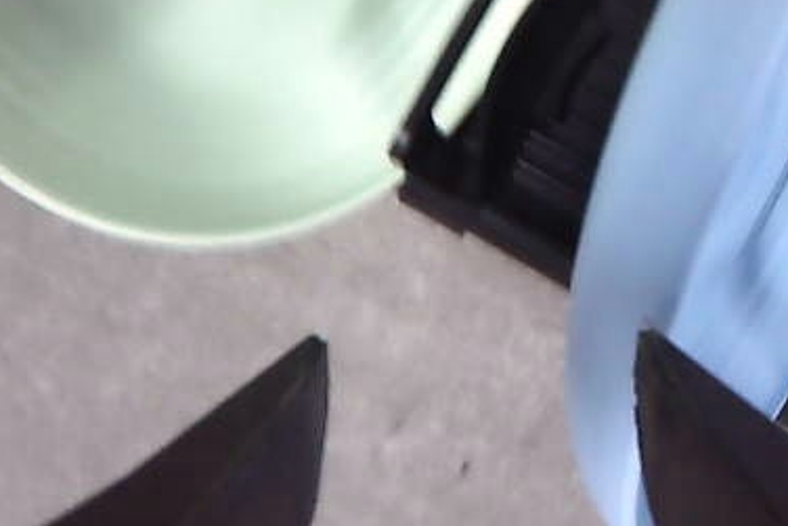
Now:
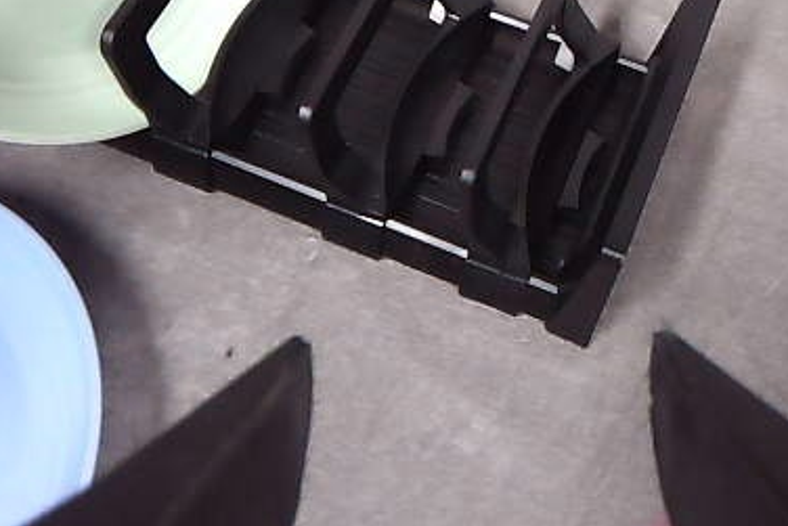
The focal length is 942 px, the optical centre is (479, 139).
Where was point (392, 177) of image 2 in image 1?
hidden
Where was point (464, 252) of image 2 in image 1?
hidden
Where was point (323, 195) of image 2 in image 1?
hidden
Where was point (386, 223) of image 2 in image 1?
hidden
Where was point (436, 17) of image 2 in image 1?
hidden
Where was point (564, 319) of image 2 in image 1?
out of view
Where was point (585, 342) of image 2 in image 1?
out of view
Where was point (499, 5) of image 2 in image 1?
out of view
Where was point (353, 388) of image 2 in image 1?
out of view
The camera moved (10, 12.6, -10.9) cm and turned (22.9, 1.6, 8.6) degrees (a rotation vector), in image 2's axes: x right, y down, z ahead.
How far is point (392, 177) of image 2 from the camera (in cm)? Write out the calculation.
In image 1: hidden, so can't triangulate
Estimated depth ≈ 34.4 cm
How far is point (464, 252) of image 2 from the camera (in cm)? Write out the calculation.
In image 1: hidden, so can't triangulate
Estimated depth ≈ 33.4 cm
